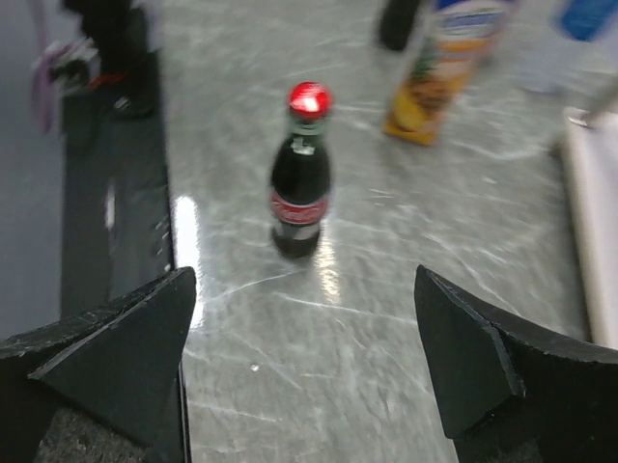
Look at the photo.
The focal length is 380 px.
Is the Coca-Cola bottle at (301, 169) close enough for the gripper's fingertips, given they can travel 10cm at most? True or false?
false
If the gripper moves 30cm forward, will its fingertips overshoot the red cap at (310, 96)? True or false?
true
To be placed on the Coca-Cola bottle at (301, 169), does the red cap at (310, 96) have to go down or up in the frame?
down
